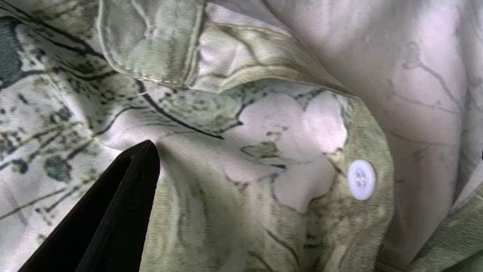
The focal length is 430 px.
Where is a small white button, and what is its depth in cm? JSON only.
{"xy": [360, 180], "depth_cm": 12.4}
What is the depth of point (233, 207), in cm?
13.4
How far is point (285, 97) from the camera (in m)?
0.137
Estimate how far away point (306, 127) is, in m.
0.136
